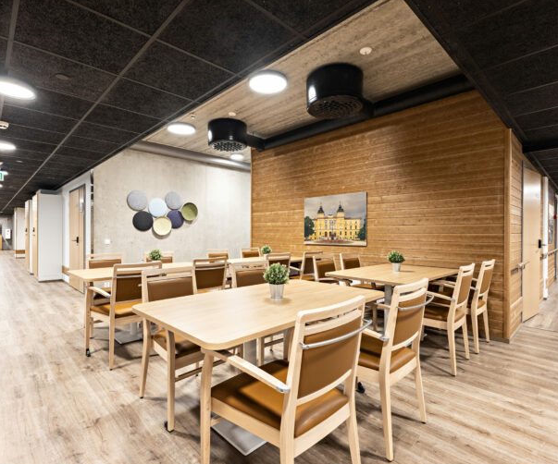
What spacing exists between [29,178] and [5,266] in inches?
249

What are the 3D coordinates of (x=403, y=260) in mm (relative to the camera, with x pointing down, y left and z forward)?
(330, -1444, 3688)

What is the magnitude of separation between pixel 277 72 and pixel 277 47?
1.68 meters

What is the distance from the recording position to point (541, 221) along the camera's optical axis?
621cm

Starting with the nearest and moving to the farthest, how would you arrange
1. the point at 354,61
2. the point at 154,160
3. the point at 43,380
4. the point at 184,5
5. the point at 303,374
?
the point at 303,374
the point at 184,5
the point at 43,380
the point at 354,61
the point at 154,160

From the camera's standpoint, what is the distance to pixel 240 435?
1.93m

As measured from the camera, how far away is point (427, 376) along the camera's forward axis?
9.44 ft

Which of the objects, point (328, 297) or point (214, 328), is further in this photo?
point (328, 297)

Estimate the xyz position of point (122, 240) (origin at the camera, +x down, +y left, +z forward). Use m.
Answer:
(0.20, 3.45, 6.83)

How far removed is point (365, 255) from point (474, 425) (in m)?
3.18

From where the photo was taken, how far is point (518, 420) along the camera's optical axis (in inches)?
87.5

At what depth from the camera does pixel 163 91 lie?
308 cm

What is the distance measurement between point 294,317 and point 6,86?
3362 millimetres

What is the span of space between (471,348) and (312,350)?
332 cm

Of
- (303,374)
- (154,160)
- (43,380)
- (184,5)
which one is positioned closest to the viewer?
(303,374)

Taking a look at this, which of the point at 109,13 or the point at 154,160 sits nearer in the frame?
the point at 109,13

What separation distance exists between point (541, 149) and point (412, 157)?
5.37 feet

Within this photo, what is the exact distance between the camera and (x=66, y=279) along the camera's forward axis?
8.26 metres

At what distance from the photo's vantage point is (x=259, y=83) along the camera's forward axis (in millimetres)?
3892

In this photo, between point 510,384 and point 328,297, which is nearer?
point 328,297

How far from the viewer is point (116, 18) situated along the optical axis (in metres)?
1.99

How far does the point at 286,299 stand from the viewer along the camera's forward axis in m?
2.21

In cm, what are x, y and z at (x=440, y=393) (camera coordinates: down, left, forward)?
(131, -131, 257)
